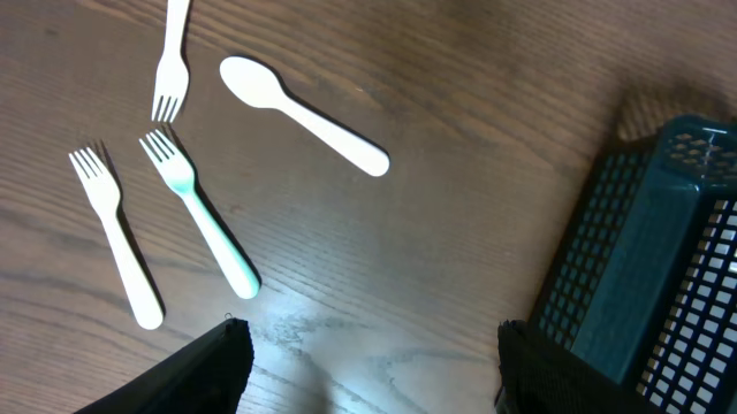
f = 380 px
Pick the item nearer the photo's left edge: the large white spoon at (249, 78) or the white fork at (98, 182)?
the white fork
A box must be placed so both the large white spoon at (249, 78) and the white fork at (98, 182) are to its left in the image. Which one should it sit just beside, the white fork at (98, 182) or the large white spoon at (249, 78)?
the large white spoon
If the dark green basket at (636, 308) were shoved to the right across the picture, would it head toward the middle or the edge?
the edge
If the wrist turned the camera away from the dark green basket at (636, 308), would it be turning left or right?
left
